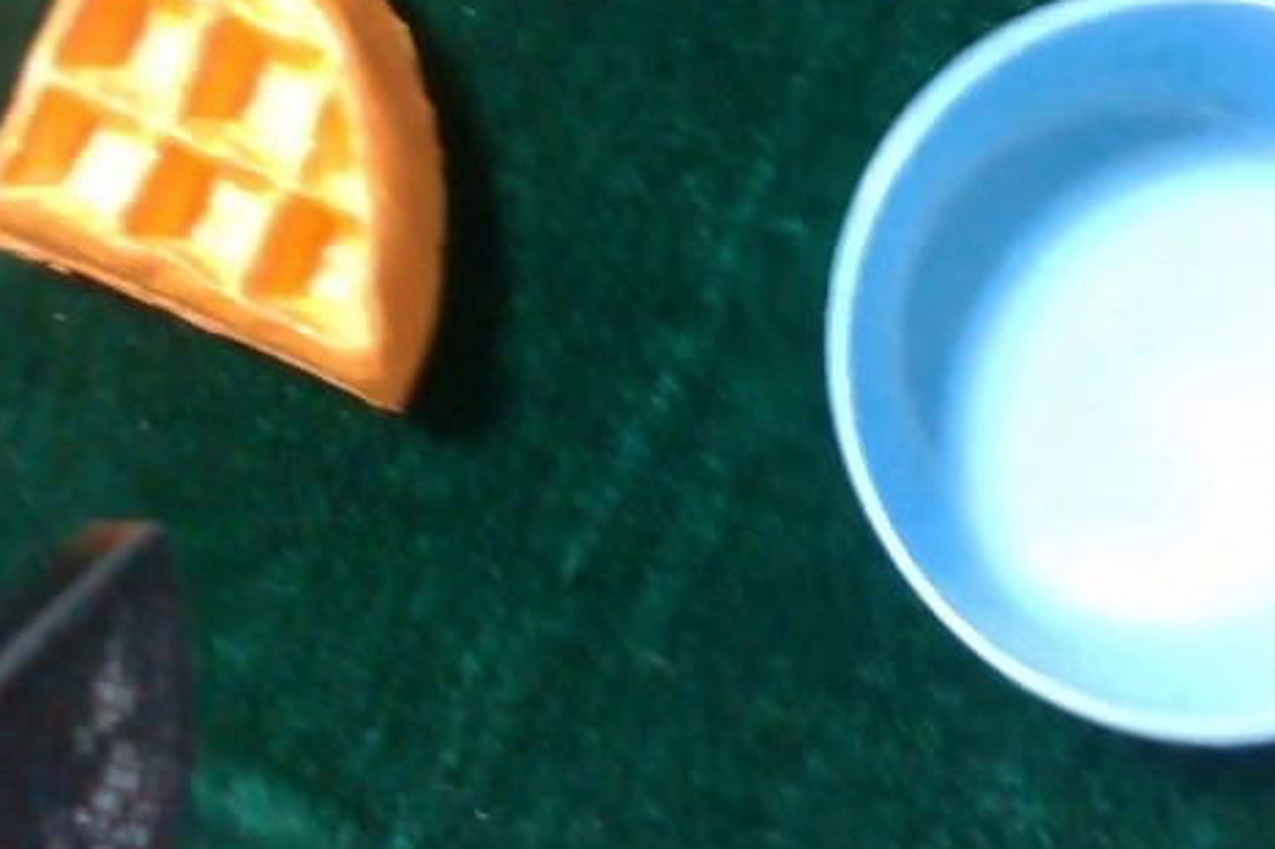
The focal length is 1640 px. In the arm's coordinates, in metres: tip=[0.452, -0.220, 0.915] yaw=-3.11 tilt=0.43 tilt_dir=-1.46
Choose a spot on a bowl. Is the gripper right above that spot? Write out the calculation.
Bowl: pixel (850, 339)
Going straight down, the gripper lands at: (812, 417)
Gap right in the picture ≈ 0.007 m
Gap up in the picture ≈ 0.017 m
Picture right, in the arm's axes = (cos(yaw), sin(yaw)) = (cos(-3.11), sin(-3.11)) = (-1.000, -0.032)
Picture up, in the arm's axes = (-sin(yaw), cos(yaw)) = (0.032, -1.000)
Move = gap right · picture right + gap up · picture up = 0.007 · (-1.000, -0.032) + 0.017 · (0.032, -1.000) = (-0.006, -0.017) m
New position = tip + move = (0.452, -0.220) + (-0.006, -0.017) = (0.446, -0.237) m
Distance to move = √((-0.006)² + (-0.017)²) = 0.018 m
Lined up (within 0.02 m)? 0.018 < 0.02, so yes
